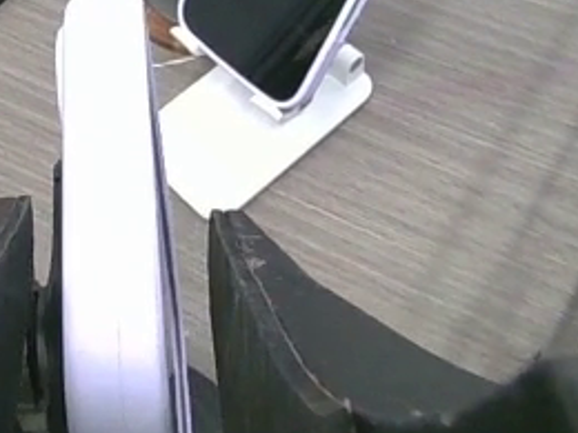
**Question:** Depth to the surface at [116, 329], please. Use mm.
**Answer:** 109

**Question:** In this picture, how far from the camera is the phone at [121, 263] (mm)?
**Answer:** 109

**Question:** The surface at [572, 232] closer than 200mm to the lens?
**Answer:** Nope

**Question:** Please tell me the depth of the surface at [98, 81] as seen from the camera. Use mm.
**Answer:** 115

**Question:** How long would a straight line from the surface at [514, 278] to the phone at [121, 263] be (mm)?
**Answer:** 311

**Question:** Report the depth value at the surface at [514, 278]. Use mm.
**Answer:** 397

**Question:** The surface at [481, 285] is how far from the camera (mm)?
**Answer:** 395

